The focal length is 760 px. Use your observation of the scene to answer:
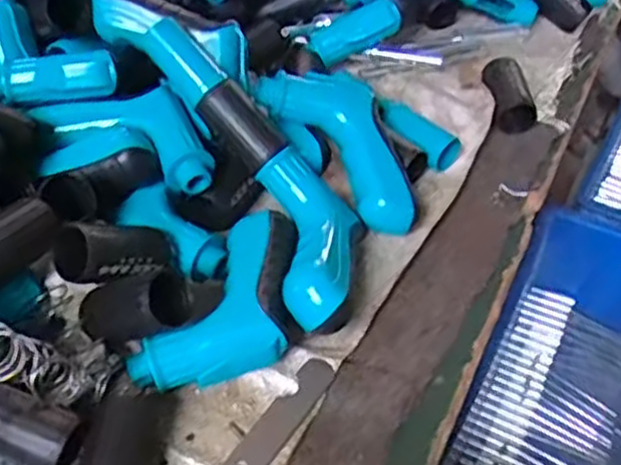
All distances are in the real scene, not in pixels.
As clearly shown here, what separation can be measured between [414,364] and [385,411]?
0.146ft

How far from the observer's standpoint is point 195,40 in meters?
0.576

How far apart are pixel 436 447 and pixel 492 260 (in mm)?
156

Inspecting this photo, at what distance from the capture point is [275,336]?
0.433 metres

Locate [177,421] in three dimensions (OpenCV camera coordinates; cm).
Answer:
(-7.6, 10.7, 43.1)

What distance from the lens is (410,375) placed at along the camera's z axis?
45.9cm

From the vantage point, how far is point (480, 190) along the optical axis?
602 millimetres

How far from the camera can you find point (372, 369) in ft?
1.509

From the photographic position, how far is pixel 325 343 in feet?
1.557

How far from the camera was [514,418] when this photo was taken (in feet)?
2.691

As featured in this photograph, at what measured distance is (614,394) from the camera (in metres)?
0.849

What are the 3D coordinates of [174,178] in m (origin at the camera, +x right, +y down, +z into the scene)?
(-0.093, -0.037, 0.520)

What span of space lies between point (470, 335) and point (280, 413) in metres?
0.138

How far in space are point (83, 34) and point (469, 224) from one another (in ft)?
1.108

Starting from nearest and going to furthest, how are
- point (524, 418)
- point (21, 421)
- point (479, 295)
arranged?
point (21, 421) → point (479, 295) → point (524, 418)

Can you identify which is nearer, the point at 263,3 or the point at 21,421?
the point at 21,421

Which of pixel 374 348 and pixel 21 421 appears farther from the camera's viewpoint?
pixel 374 348

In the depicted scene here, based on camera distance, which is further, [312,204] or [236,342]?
[312,204]

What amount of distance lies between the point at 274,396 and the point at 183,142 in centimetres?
18.9

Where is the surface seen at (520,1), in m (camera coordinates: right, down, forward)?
(0.238, -0.262, 0.855)

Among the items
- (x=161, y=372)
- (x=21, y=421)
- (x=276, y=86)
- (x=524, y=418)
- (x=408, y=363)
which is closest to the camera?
(x=21, y=421)

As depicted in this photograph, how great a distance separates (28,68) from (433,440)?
383 millimetres

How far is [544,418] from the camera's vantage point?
0.822 metres
